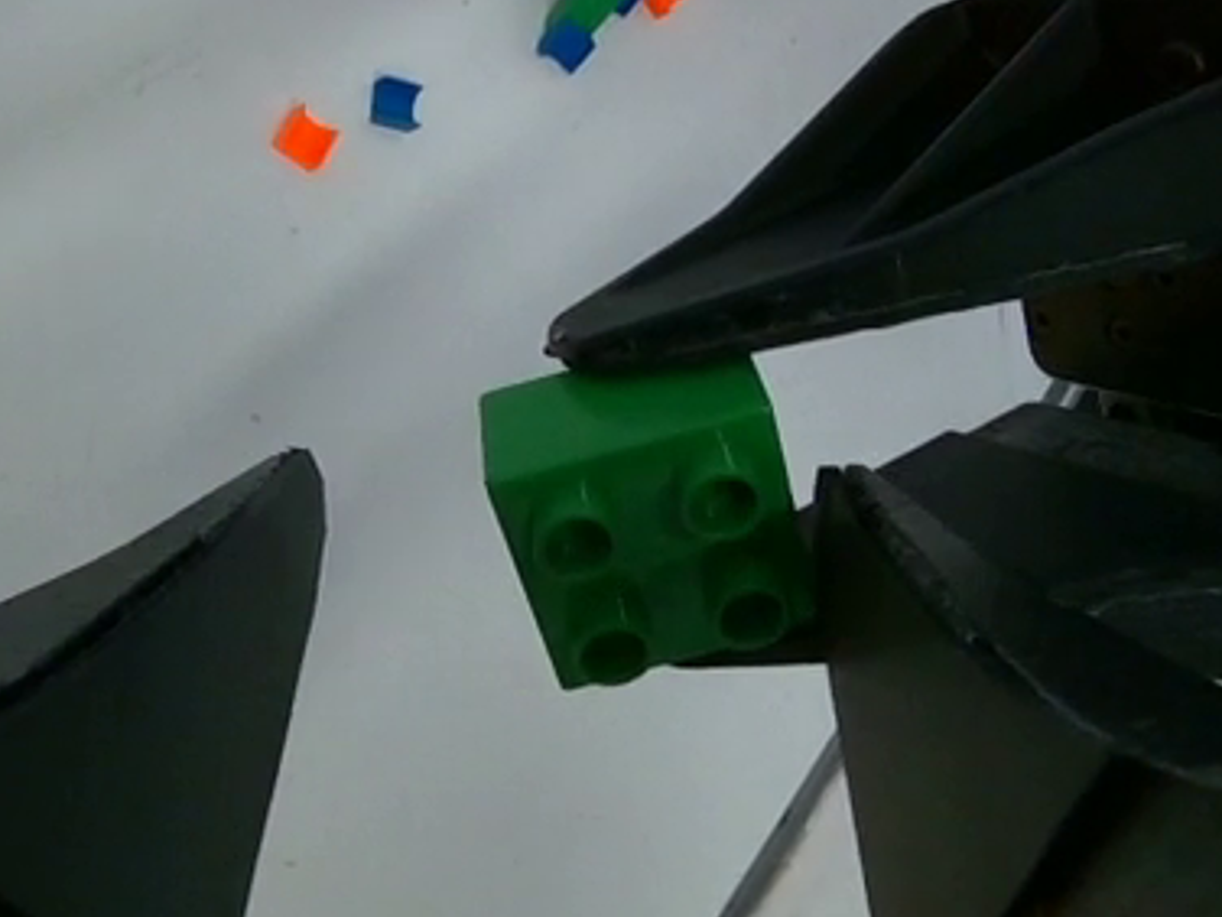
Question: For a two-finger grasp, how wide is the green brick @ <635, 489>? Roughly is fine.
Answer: 30 millimetres.

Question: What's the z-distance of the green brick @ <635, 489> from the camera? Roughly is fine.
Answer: 136 millimetres.

